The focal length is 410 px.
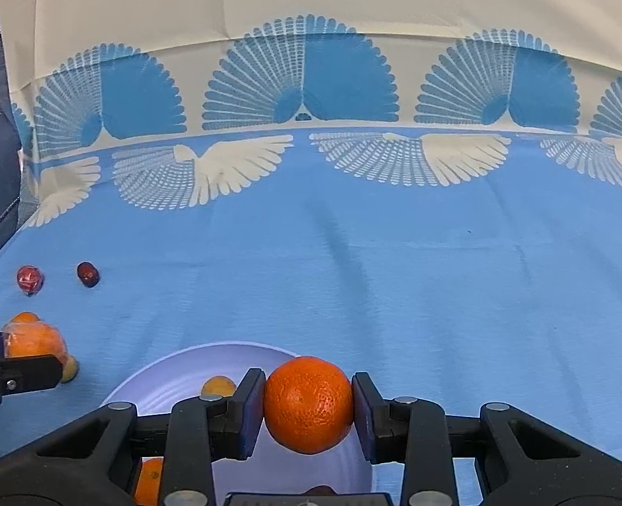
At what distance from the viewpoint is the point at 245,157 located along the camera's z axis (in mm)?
549

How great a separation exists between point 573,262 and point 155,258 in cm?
42.5

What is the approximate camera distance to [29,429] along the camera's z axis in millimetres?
265

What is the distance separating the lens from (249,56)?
52.6cm

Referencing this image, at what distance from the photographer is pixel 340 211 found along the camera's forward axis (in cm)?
43.9

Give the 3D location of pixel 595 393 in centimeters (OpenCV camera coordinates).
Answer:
(20.7, 9.7, 23.6)

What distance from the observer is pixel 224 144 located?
0.58 m

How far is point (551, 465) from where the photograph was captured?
0.189 ft

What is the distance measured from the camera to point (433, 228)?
1.311 feet

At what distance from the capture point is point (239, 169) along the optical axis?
53.4 cm

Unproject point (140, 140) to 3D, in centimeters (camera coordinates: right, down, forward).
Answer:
(-25.9, -17.4, 58.0)

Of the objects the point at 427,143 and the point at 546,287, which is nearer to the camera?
the point at 546,287

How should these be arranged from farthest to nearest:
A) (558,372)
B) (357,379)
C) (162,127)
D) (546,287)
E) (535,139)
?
(162,127) → (535,139) → (546,287) → (558,372) → (357,379)

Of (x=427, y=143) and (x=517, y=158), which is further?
(x=427, y=143)

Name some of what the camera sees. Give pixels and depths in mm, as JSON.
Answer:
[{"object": "bare orange", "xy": [309, 403], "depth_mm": 118}]

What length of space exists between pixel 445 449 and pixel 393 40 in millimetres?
557

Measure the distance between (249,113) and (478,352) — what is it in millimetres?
447

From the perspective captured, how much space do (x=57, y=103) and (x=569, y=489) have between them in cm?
70.8
